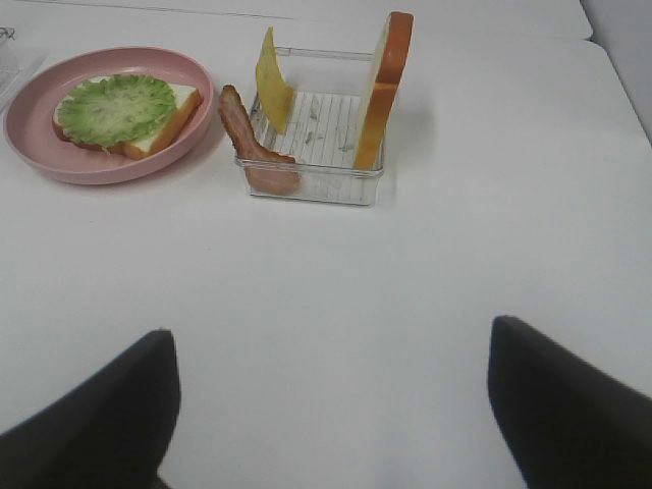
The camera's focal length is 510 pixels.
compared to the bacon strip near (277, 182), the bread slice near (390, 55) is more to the right in this shot.
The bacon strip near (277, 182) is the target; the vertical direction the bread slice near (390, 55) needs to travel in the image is down.
